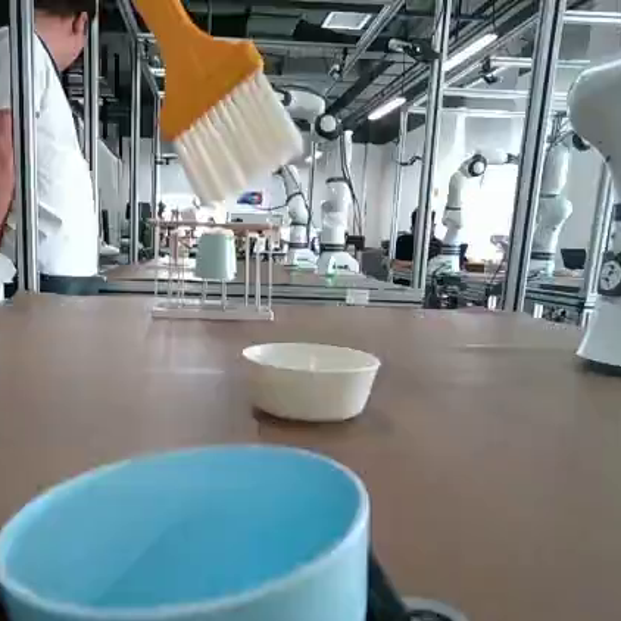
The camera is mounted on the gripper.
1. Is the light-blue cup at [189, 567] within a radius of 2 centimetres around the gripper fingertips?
Yes
